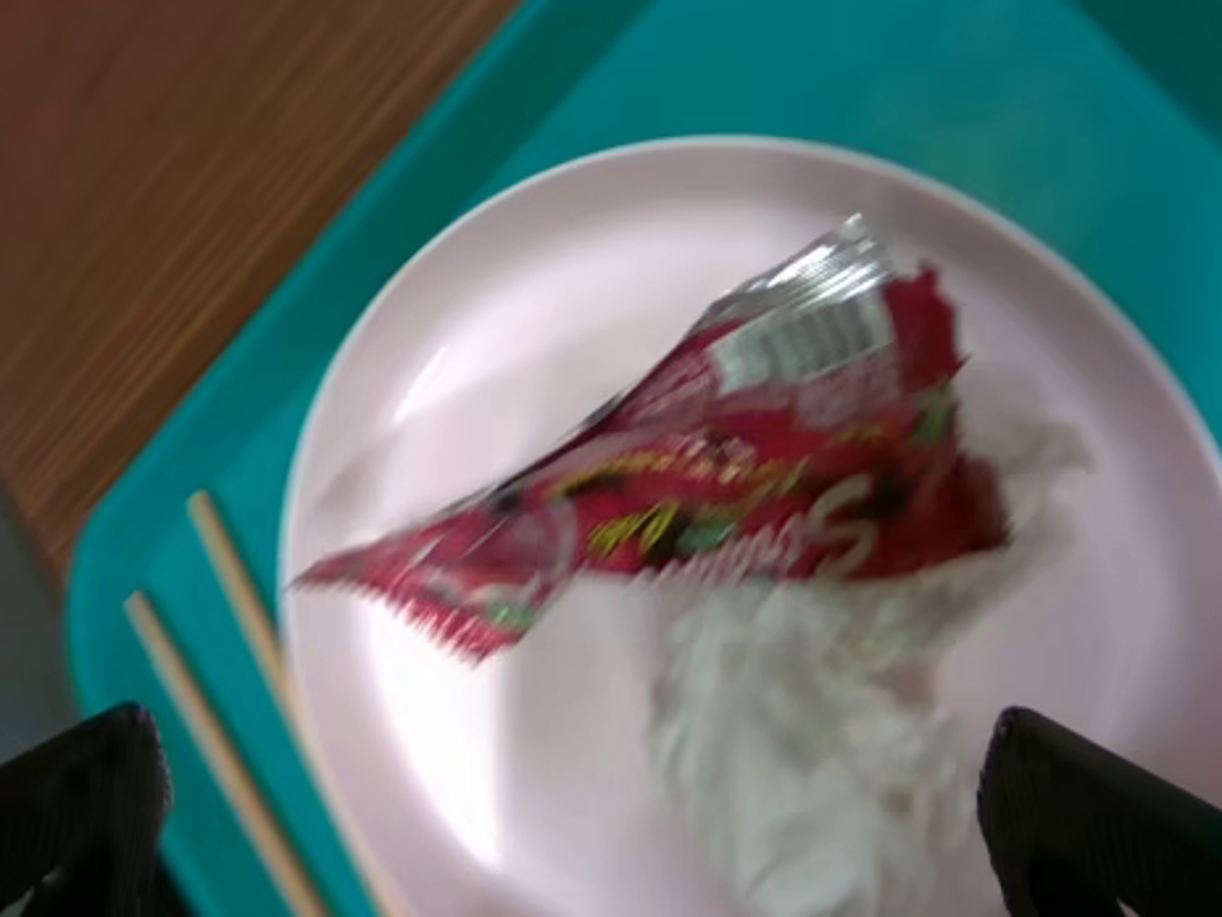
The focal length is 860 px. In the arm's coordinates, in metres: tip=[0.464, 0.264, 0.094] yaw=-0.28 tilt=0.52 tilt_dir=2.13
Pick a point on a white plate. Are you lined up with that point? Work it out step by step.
White plate: at (504, 810)
Where the gripper would land: (734, 580)
Error right in the picture ≈ -0.053 m
Error up in the picture ≈ -0.061 m
Picture right, in the arm's axes = (cos(yaw), sin(yaw)) = (cos(-0.28), sin(-0.28)) = (0.961, -0.276)
Picture up, in the arm's axes = (-sin(yaw), cos(yaw)) = (0.276, 0.961)
Move = error right × picture right + error up × picture up = -0.053 × (0.961, -0.276) + (-0.061) × (0.276, 0.961) = (-0.068, -0.044) m
Goal = tip + move = (0.464, 0.264) + (-0.068, -0.044) = (0.396, 0.220) m
Length of the move = √((-0.068)² + (-0.044)²) = 0.081 m
Lined up (within 0.02 m)? 0.081 ≥ 0.02, so no
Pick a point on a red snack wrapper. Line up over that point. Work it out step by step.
Red snack wrapper: at (772, 467)
Where the gripper would land: (734, 580)
Error right in the picture ≈ 0.011 m
Error up in the picture ≈ 0.025 m
Picture right, in the arm's axes = (cos(yaw), sin(yaw)) = (cos(-0.28), sin(-0.28)) = (0.961, -0.276)
Picture up, in the arm's axes = (-sin(yaw), cos(yaw)) = (0.276, 0.961)
Move = error right × picture right + error up × picture up = 0.011 × (0.961, -0.276) + 0.025 × (0.276, 0.961) = (0.017, 0.021) m
Goal = tip + move = (0.464, 0.264) + (0.017, 0.021) = (0.481, 0.285) m
Length of the move = √(0.017² + 0.021²) = 0.027 m
Lined up to begin with (within 0.02 m)? 0.027 ≥ 0.02, so no
